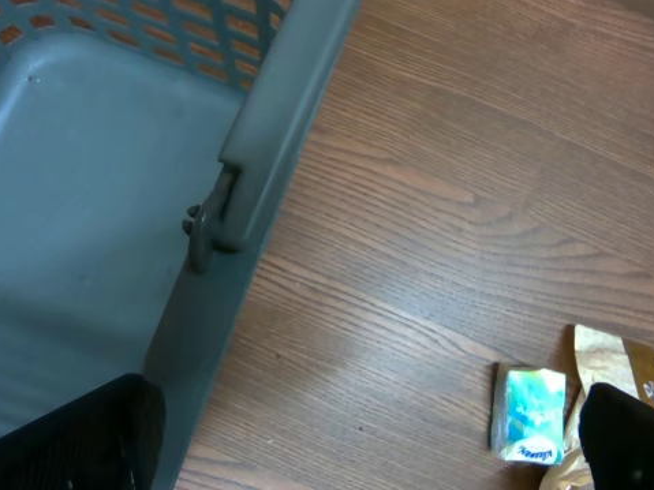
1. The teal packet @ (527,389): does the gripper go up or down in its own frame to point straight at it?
down
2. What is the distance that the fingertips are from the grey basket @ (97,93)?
36.5 centimeters
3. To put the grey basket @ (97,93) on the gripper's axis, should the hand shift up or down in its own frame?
up
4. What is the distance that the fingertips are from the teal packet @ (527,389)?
30.1 centimeters
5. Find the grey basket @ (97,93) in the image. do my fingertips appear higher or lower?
lower
